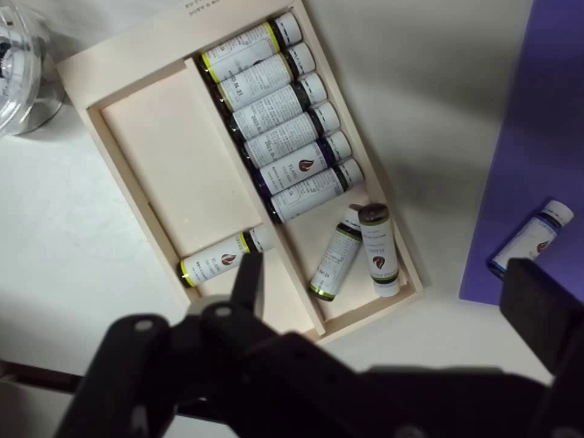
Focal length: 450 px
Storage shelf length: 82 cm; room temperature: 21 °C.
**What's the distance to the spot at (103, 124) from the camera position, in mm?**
about 352 mm

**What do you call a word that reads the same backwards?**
A word that reads the same backwards is called a palindrome.

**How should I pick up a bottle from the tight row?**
Grip it gently by its capped end and lift it straight up, so the neighbouring bottles aren't disturbed.

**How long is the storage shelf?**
The storage shelf is 82 cm long.

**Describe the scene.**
A light wooden tray with a divider sits on a white surface and holds several small labelled bottles, most of them in a neat row. One more bottle lies on a purple mat to the right, and part of a clear container shows at the upper left. Dark gripper parts cover the bottom of the view.

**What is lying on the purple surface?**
A small bottle with a white cap and a white label is lying on the purple surface.

